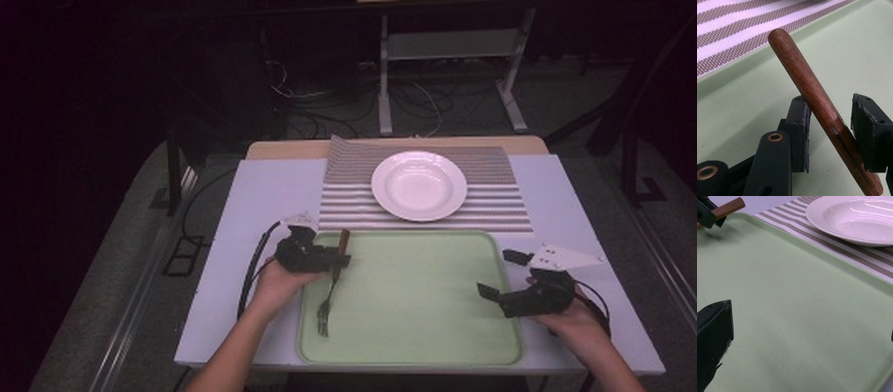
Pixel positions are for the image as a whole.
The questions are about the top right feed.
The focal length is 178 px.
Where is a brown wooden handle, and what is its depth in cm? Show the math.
Location: (806, 69)
Endpoints: (817, 118), (834, 107)
Span in pixels = sqrt((834 - 817)**2 + (118 - 107)**2) = 20 px
Actual span ~ 1.0 cm
Distance = focal length * actual span / span in pixels = 178 * 1.0 / 20 = 8.9 cm
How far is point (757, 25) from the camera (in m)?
0.17
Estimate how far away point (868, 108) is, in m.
0.09
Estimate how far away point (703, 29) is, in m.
0.15
